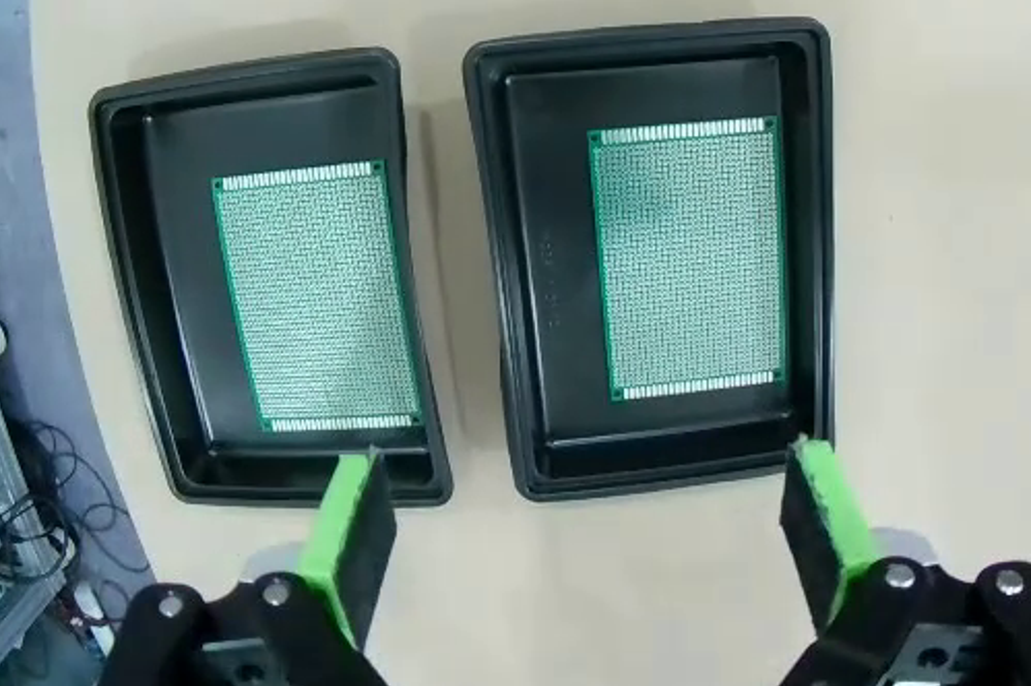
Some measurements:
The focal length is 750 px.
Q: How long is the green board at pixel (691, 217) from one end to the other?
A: 11.8 cm or so.
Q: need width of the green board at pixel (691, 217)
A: I'd estimate 7.9 cm.
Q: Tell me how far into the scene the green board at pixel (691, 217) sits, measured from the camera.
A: It's roughly 31.3 cm from the lens.
